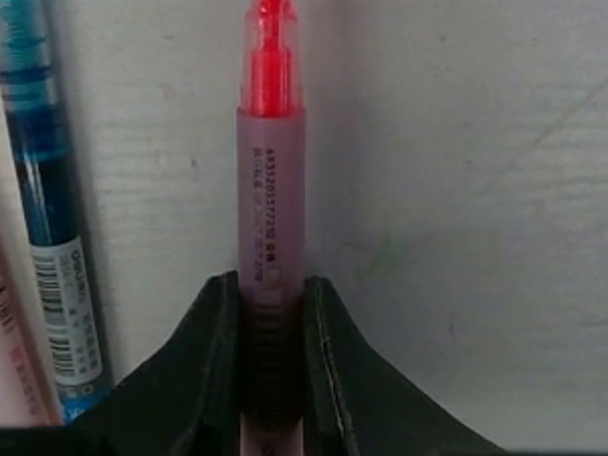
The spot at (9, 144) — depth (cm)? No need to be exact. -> 15 cm
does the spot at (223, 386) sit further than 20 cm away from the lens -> No
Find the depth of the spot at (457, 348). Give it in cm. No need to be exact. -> 15 cm
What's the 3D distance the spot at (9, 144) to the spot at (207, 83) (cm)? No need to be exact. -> 4 cm
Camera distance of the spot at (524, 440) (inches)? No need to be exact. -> 6 in
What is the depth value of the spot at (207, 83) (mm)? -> 140 mm
